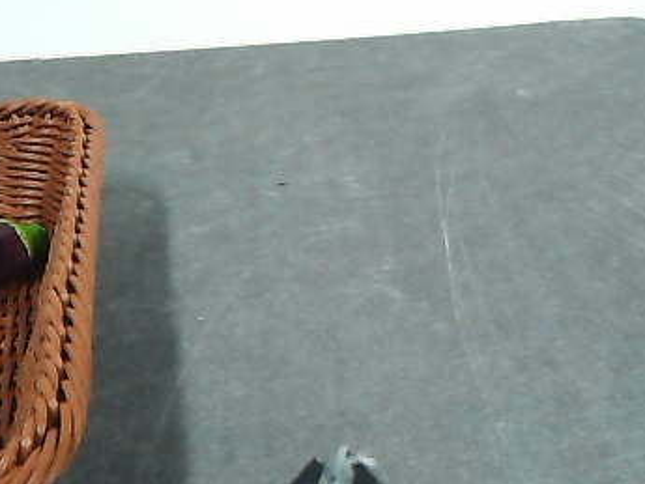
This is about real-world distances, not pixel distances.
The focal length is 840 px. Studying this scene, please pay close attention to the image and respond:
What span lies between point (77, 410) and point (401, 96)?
1.423 ft

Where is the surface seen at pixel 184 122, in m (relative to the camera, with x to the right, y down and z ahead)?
(-0.094, -0.081, 0.584)

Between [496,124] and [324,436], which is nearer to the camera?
[324,436]

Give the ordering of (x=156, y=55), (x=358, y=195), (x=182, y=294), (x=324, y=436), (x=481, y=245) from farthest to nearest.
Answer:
1. (x=156, y=55)
2. (x=358, y=195)
3. (x=481, y=245)
4. (x=182, y=294)
5. (x=324, y=436)

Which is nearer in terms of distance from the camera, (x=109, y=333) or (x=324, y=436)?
(x=324, y=436)

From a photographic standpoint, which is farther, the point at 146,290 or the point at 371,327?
the point at 146,290

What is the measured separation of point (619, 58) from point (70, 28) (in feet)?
1.444

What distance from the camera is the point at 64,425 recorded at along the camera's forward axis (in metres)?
0.223

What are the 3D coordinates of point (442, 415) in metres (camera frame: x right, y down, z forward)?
(0.045, 0.066, 0.314)

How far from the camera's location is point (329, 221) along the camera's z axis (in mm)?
454

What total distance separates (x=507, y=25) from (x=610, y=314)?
1.489 feet

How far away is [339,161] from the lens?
1.707 feet

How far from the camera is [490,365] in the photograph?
340 mm

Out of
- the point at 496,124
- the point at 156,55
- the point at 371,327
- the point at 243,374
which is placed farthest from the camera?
the point at 156,55

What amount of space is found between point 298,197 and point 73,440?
10.75 inches

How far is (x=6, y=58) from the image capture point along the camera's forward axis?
0.708 meters

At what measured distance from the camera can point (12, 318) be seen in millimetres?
359

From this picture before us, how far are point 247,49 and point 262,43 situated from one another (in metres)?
0.015

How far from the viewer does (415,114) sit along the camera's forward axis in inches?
22.99

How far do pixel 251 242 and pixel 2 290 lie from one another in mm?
122

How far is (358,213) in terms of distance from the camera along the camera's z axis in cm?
46.0

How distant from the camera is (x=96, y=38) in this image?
27.90 inches

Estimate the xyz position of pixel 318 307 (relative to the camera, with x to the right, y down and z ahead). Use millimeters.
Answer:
(-2, 30, 381)
